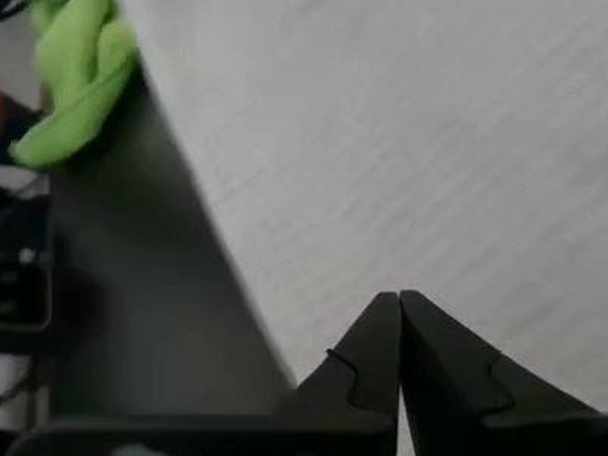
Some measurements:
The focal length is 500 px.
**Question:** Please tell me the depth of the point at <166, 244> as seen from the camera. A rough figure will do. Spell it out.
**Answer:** Twenty-five centimetres.

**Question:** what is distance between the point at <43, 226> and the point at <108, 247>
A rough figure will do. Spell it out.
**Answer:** Eight centimetres.

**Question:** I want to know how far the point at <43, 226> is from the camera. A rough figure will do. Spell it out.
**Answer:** Thirty-three centimetres.

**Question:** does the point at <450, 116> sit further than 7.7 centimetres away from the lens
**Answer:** Yep.

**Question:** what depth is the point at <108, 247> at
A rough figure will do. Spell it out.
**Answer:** Twenty-eight centimetres.

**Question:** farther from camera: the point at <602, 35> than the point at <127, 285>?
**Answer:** Nope.

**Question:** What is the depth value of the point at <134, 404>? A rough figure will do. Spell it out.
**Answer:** Twenty-three centimetres.

